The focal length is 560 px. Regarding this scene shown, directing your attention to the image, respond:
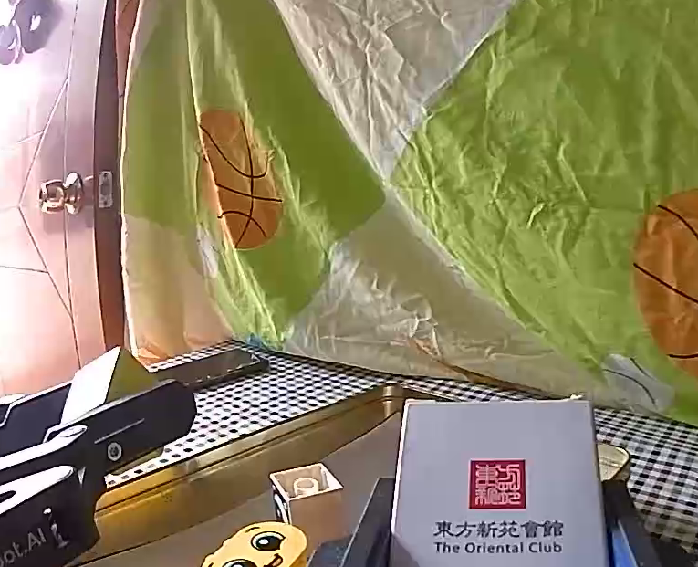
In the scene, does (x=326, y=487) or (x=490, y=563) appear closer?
(x=490, y=563)

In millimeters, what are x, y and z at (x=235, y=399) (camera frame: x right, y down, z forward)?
(-113, 108, 532)

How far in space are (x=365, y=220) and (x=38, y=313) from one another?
0.758m

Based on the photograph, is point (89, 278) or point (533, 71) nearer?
point (533, 71)

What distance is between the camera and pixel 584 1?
38.7 centimetres

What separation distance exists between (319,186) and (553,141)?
0.823ft

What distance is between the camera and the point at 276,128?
600mm

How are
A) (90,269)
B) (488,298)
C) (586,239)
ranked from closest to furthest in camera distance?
(586,239) < (488,298) < (90,269)

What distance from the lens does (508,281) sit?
0.473 m

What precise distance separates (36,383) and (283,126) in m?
0.836

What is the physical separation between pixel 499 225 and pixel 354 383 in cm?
22.1

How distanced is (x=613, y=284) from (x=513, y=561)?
371mm

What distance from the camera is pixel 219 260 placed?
0.677m

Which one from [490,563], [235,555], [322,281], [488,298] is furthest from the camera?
[322,281]

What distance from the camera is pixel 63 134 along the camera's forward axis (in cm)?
82.8

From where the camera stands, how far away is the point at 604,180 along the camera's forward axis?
1.308 feet

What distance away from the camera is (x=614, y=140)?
1.275ft

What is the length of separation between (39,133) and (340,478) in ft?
2.900

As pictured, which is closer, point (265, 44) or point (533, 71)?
point (533, 71)

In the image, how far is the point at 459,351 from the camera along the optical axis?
529mm

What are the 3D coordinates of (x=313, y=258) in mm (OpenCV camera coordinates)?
(-39, -26, 600)

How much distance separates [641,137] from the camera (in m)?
0.375

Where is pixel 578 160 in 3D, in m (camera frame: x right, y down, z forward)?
(0.176, -0.101, 0.410)
